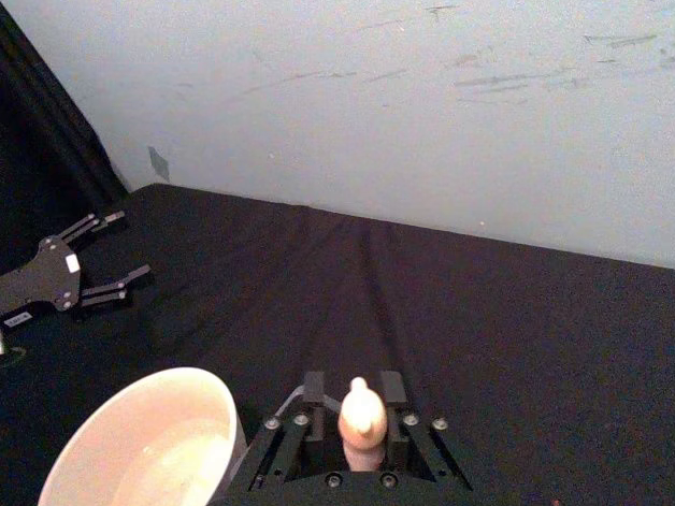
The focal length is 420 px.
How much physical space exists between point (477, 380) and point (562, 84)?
0.744 ft

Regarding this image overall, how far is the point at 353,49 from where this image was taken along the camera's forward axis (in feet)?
1.290

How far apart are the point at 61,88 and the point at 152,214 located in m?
0.349

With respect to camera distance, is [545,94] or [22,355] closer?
[545,94]

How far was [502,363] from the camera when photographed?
12.51 inches

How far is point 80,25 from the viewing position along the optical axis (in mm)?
643

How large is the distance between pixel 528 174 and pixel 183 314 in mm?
386

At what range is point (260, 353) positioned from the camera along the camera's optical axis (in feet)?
1.299

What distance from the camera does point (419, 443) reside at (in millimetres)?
125

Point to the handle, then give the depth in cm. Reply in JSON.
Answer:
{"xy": [360, 423], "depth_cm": 13.4}

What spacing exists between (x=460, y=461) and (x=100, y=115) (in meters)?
0.908

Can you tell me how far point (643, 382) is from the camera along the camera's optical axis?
0.277m

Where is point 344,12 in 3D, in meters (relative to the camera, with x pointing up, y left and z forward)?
(0.214, -0.006, 0.373)

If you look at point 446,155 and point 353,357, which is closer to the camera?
point 353,357

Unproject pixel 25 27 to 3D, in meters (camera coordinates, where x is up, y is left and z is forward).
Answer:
(0.409, 0.565, 0.753)

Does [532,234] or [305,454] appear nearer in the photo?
[305,454]

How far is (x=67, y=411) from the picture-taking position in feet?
1.345

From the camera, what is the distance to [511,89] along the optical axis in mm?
332
